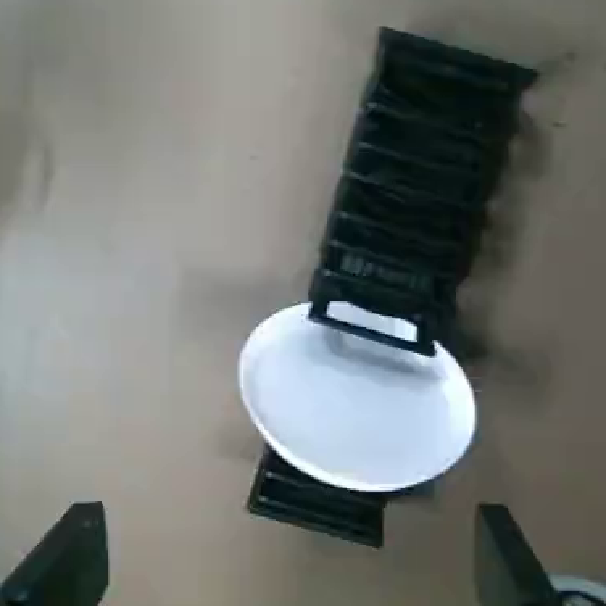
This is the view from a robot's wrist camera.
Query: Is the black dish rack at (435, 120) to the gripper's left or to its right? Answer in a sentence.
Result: The black dish rack at (435, 120) lies to the gripper's right.
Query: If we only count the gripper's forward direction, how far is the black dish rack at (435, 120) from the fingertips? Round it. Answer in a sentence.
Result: Only counting the approach direction, the black dish rack at (435, 120) is forward of the fingertip plane by 36 centimetres.
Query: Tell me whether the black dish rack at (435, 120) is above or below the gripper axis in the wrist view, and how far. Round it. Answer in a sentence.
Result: The up/down offset of the black dish rack at (435, 120) from the tool axis, in the tool frame, is 15 centimetres up.
